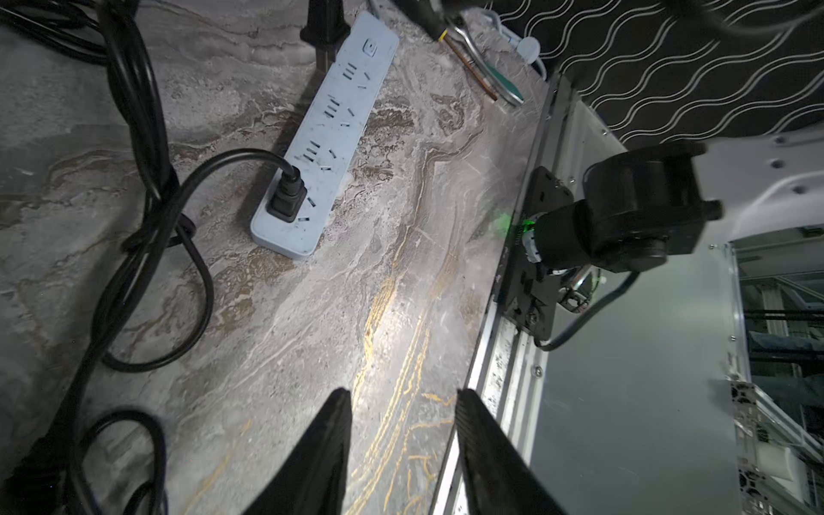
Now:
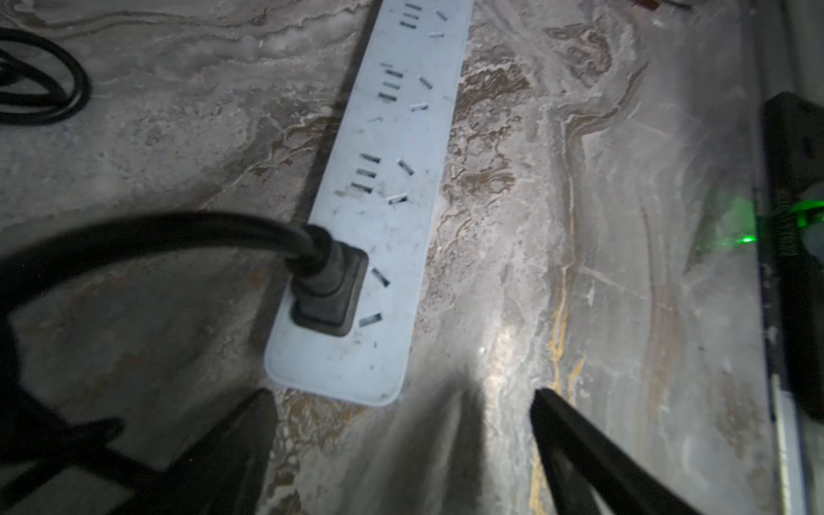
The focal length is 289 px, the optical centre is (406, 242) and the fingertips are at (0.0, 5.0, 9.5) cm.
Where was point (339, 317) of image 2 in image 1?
[290, 212]
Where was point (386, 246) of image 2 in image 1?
[316, 188]
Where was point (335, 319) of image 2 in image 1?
[288, 212]
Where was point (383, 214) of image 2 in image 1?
[317, 173]
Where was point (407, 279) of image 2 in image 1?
[323, 206]
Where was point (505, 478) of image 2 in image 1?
[356, 312]
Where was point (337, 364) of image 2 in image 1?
[285, 234]
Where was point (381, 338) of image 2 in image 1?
[307, 228]
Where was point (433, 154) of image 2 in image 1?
[347, 150]
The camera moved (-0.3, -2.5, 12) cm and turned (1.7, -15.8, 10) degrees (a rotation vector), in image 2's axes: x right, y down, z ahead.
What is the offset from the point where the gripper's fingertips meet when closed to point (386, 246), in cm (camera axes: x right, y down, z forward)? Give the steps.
Match in image 1: (316, 188)
Lens distortion: small, but non-square pixels can throw off triangulation
Estimated depth ≈ 10.6 cm
Right of the camera = (x − centre x) × depth ÷ focal length = (386 − 406) × 10.6 ÷ 289 = -0.7 cm
Down from the camera = (y − centre y) × depth ÷ focal length = (246 − 242) × 10.6 ÷ 289 = 0.1 cm
From the fingertips = (right, down, depth) − fingertips = (-0.7, 0.1, 10.6) − (0.0, 5.0, 9.5) = (-0.7, -4.9, 1.1) cm
Is that point where the fingertips would close? no
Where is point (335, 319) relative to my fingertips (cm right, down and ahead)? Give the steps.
Match in image 1: (288, 212)
Lens distortion: small, but non-square pixels can throw off triangulation
Estimated depth ≈ 9.2 cm
Right of the camera ≈ -2.3 cm
Down from the camera ≈ 2.3 cm
From the fingertips = (right, down, depth) − fingertips = (-2.3, 2.3, 9.2) − (0.0, 5.0, 9.5) = (-2.3, -2.7, -0.3) cm
Is that point where the fingertips would close? no
